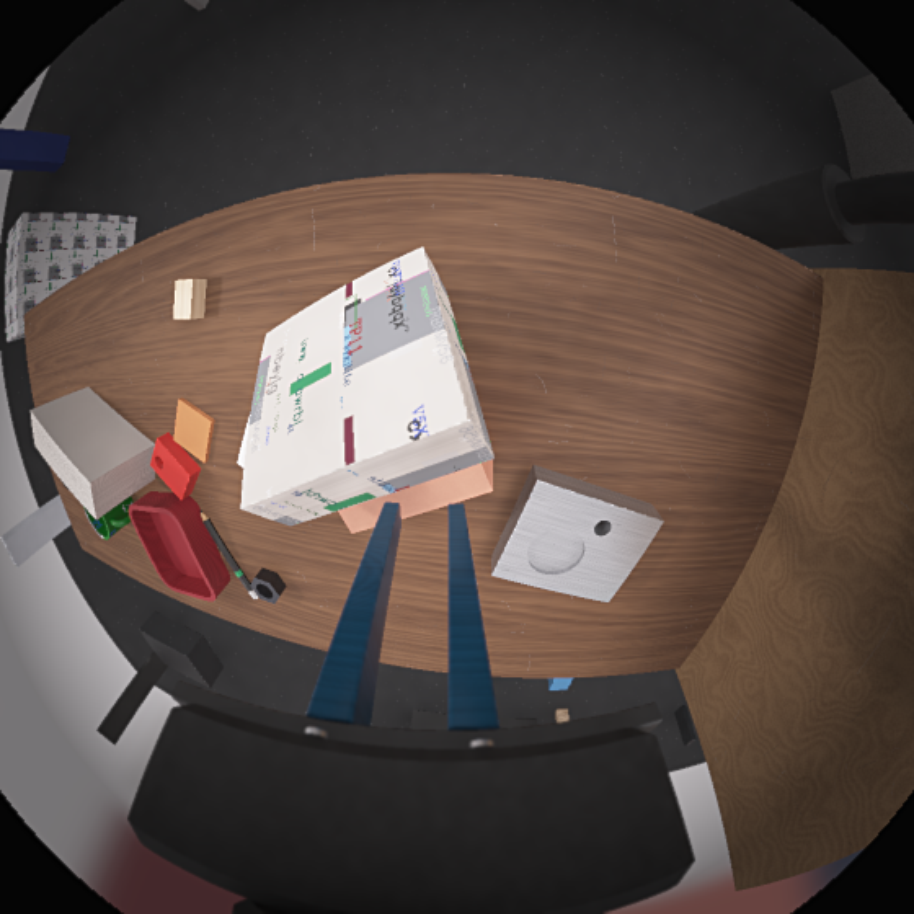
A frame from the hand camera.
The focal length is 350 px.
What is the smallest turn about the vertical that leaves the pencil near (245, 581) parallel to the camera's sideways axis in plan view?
about 72°
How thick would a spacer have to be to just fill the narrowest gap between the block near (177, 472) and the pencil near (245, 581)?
about 2 cm
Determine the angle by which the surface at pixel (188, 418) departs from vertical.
about 89°
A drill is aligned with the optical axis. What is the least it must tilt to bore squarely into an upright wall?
about 67°
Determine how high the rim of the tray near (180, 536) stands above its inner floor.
about 3 cm
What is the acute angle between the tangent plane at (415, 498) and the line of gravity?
about 90°
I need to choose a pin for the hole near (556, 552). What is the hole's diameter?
about 5 cm
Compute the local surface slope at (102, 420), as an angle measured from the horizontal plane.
about 90°
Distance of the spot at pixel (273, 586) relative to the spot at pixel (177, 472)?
about 18 cm
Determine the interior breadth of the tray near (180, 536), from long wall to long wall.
about 11 cm
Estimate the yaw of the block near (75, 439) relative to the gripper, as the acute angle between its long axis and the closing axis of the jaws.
about 27°
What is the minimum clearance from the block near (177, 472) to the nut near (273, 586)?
about 13 cm
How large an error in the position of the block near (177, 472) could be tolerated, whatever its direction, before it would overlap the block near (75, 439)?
about 1 cm
